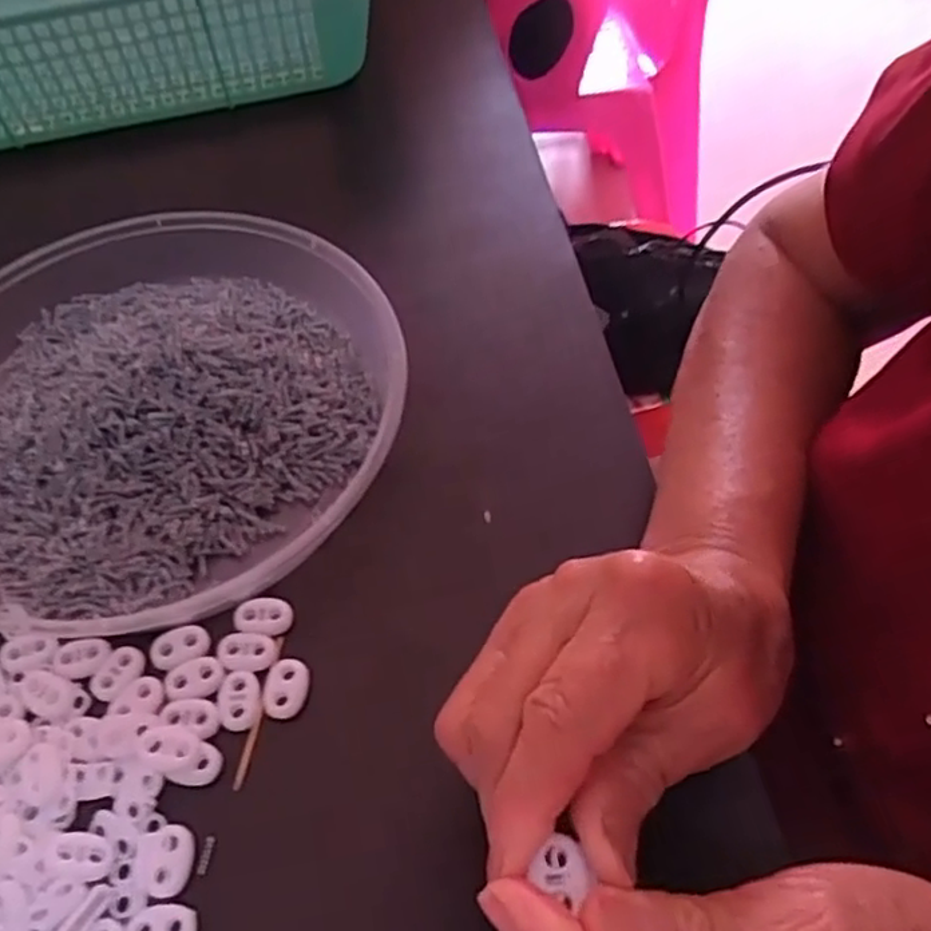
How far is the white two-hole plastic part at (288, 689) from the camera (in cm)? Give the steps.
Endpoints: (285, 658), (285, 720)
Actual size ≈ 2.3 cm
Apparent size = 720 - 658 = 62 px
Focal length ≈ 830 px
Distance = focal length * actual size / apparent size = 830 * 2.3 / 62 = 30.8 cm
